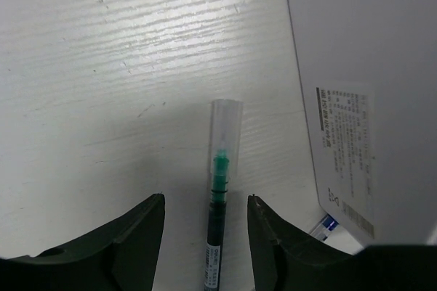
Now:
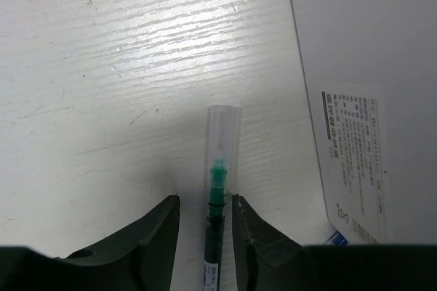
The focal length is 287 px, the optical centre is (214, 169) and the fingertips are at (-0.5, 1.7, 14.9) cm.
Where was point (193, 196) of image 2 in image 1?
[196, 184]
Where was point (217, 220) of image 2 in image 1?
[220, 206]
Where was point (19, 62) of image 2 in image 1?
[31, 57]
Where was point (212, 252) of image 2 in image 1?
[215, 235]
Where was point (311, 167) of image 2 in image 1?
[304, 155]
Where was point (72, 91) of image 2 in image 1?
[83, 85]
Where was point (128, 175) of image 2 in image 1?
[135, 164]
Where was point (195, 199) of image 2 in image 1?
[198, 186]
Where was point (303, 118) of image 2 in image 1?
[297, 111]
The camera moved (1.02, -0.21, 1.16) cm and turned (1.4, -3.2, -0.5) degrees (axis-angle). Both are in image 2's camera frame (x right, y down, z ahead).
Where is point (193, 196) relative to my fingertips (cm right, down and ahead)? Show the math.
In image 1: (196, 184)
Lens distortion: small
Without the rotation = (196, 184) rotated by (-1.4, 3.2, 0.5) degrees = (212, 191)
Shift in x = 212 − 193 = 19 px
Pixels from centre = 212 − 214 = -2 px
Depth = (focal length × move right − pixels from centre × move ahead) / shift = (287 × 1.02 − (-2) × 1.16) / 19 = (292.74 − (-2.32)) / 19 = 295.06 / 19 = 15.5 cm
Right of the camera = (x − centre x) × depth / focal length = (193 − 214) × 15.5 / 287 = -1.1 cm
Down from the camera = (y − centre y) × depth / focal length = (196 − 169) × 15.5 / 287 = 1.5 cm
From the fingertips = (right, down, depth) − fingertips = (-1.1, 1.5, 15.5) − (-0.5, 1.7, 14.9) = (-0.6, -0.2, 0.6) cm
If I closed now, would that point be between the fingertips? maybe
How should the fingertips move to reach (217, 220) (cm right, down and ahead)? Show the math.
In image 1: (220, 206)
Lens distortion: small
Without the rotation = (220, 206) rotated by (-1.4, 3.2, 0.5) degrees = (236, 213)
Shift in x = 236 − 217 = 19 px
Pixels from centre = 236 − 214 = 22 px
Depth = (focal length × move right − pixels from centre × move ahead) / shift = (287 × 1.02 − 22 × 1.16) / 19 = (292.74 − 25.52) / 19 = 267.22 / 19 = 14.1 cm
Right of the camera = (x − centre x) × depth / focal length = (217 − 214) × 14.1 / 287 = 0.1 cm
Down from the camera = (y − centre y) × depth / focal length = (220 − 169) × 14.1 / 287 = 2.5 cm
From the fingertips = (right, down, depth) − fingertips = (0.1, 2.5, 14.1) − (-0.5, 1.7, 14.9) = (0.6, 0.8, -0.8) cm
If I closed now, would that point be between the fingertips? yes
